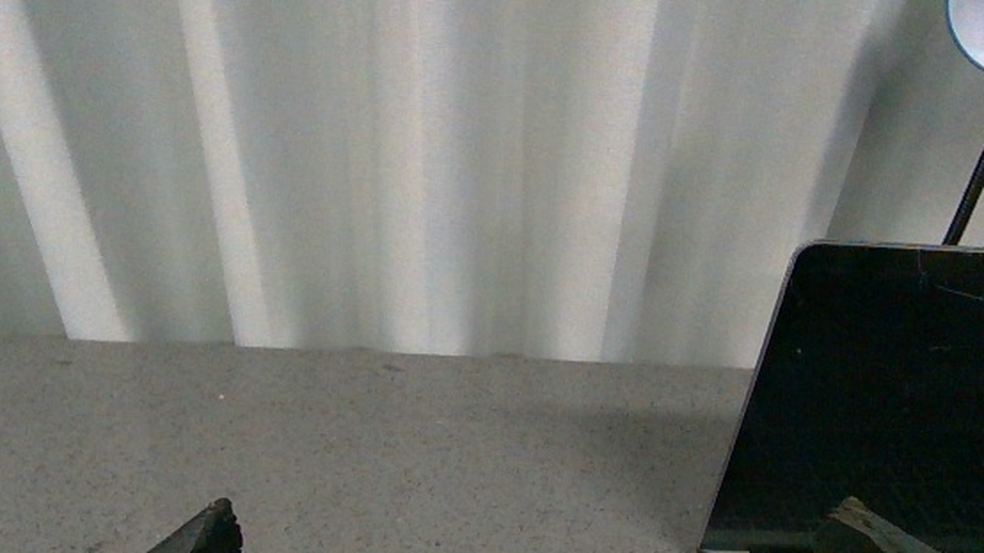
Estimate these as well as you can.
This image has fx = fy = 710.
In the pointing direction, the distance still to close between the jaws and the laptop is 232 mm.
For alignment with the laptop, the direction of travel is right.
